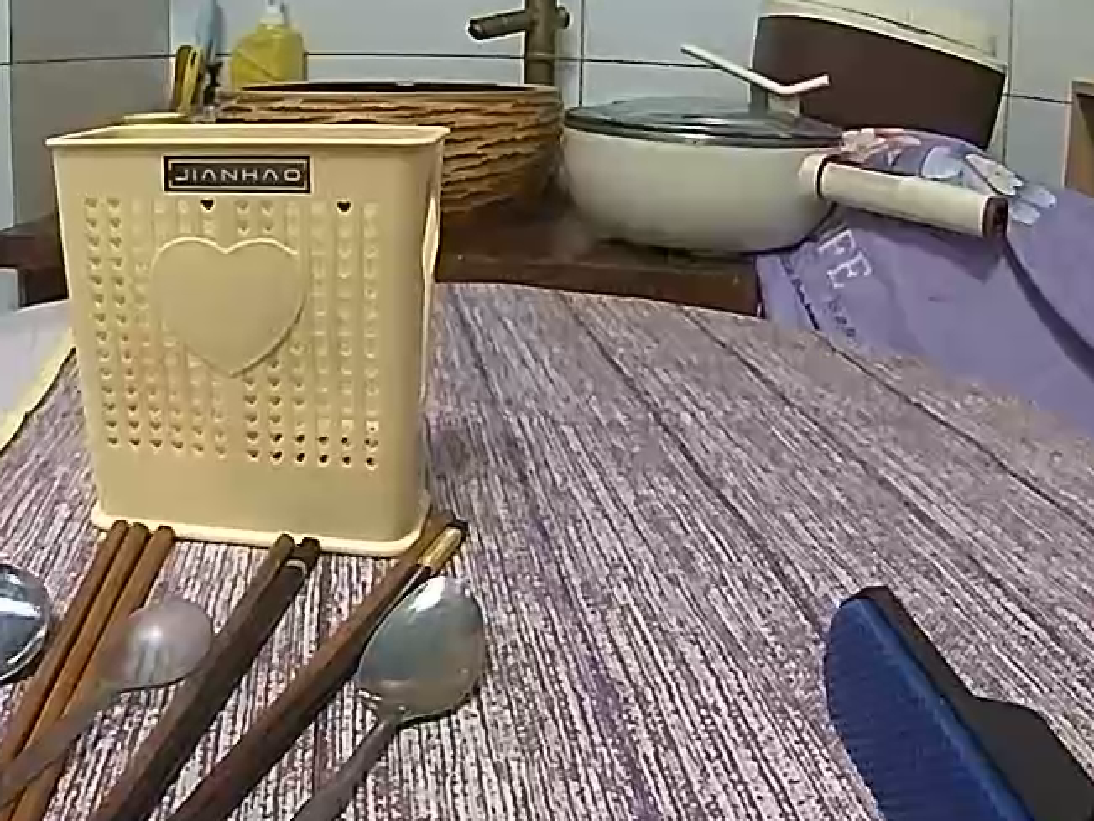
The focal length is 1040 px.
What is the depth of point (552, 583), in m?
0.357
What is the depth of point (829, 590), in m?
0.342
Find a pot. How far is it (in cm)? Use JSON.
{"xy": [682, 173], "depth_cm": 89.4}
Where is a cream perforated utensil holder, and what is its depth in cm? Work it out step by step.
Location: (252, 272)
Edges: (73, 325), (427, 341)
Size in the image = √((427 - 73)² + (341 - 325)²) = 354 px
Real size ≈ 13.2 cm
Depth = focal length × real size / size in the image = 1040 × 13.2 / 354 = 38.8 cm
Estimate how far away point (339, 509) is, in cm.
37.9
